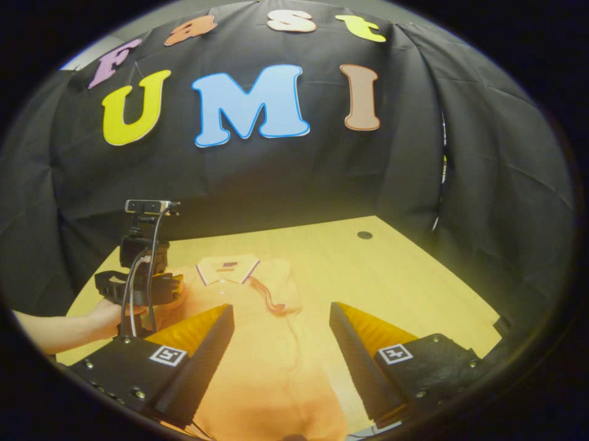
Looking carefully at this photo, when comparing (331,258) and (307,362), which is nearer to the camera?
(307,362)

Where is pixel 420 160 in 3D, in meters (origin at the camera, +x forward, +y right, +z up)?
(0.626, 0.504, 0.274)

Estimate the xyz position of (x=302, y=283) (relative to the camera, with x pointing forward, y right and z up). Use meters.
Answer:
(0.452, 0.022, -0.172)

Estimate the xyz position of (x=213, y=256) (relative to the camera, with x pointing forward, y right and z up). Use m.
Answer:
(0.562, -0.249, -0.126)

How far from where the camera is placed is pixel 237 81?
44.2cm

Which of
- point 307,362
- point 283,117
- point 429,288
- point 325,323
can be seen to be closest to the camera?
point 307,362

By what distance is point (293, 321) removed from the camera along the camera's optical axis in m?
0.34

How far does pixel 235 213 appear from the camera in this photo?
0.66 m

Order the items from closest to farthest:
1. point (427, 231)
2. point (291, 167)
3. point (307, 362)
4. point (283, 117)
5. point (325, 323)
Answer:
point (307, 362), point (325, 323), point (283, 117), point (291, 167), point (427, 231)

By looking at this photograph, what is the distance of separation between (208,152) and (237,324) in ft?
1.78

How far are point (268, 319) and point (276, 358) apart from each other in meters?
0.10

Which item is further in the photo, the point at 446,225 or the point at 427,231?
the point at 427,231

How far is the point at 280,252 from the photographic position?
58.4cm

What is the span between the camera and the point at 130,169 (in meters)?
0.48

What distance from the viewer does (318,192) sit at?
2.246 ft

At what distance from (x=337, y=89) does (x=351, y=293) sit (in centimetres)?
68.4

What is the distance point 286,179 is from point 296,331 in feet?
1.66

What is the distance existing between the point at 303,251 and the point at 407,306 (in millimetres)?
350

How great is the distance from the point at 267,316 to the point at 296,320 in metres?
0.06

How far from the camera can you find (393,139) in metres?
0.62

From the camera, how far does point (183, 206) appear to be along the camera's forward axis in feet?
1.95

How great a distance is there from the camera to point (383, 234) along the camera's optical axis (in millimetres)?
656

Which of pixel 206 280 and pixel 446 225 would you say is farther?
pixel 446 225
